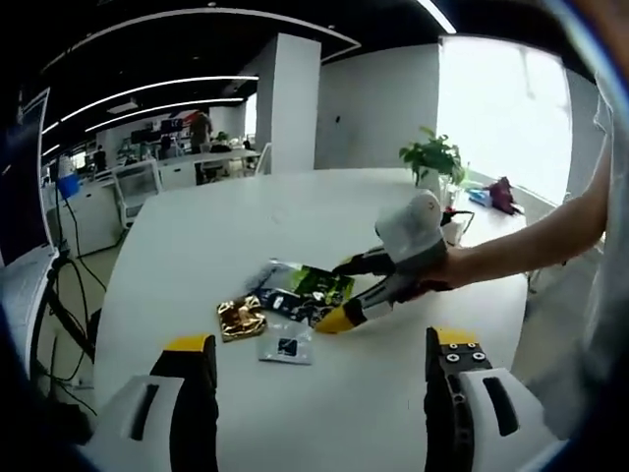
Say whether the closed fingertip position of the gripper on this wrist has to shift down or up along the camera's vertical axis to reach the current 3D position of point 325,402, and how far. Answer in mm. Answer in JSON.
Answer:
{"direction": "down", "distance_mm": 120}

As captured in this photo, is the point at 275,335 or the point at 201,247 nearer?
the point at 275,335

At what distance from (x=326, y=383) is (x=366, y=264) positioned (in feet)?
0.597

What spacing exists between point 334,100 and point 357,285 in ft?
12.181

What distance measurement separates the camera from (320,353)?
0.722ft

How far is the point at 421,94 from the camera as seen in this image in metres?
2.006

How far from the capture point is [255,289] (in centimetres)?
30.7

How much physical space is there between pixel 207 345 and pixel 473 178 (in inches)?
104.19

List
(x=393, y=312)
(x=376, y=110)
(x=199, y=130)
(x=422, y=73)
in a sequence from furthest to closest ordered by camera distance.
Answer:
(x=199, y=130)
(x=376, y=110)
(x=422, y=73)
(x=393, y=312)

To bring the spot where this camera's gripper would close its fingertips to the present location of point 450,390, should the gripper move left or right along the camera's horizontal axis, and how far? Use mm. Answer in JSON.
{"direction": "right", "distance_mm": 49}

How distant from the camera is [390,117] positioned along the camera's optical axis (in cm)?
246.7

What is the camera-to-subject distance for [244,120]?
4.509 meters

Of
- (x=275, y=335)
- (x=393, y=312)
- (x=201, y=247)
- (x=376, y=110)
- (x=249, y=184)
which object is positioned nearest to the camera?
(x=275, y=335)

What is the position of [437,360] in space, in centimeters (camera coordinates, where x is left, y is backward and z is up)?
(-5.1, -6.8, -5.4)

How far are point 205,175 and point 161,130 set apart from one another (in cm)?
173.9

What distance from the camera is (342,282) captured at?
335mm

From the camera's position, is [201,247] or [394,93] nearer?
[201,247]

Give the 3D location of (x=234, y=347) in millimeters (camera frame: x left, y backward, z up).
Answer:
(105, -214, -136)

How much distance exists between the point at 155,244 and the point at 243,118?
17.406ft

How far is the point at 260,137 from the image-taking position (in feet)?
8.986

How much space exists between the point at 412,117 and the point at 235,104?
4.275m

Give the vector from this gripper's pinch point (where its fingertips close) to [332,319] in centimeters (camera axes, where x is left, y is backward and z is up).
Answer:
(-1.8, -11.7, -5.1)

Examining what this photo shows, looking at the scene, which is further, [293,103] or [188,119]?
[188,119]

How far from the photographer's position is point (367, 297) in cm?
22.8

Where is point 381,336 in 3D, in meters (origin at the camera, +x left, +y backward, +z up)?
(-0.081, -0.243, -0.132)

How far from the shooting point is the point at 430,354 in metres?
0.079

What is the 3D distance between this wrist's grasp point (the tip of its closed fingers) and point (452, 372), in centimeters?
8.7
